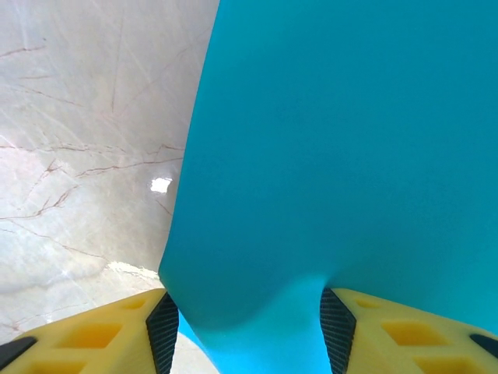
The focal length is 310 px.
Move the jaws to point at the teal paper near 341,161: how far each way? 0.021m to the right; 0.046m up
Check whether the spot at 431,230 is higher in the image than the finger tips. yes
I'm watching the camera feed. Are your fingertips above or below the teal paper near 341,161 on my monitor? below
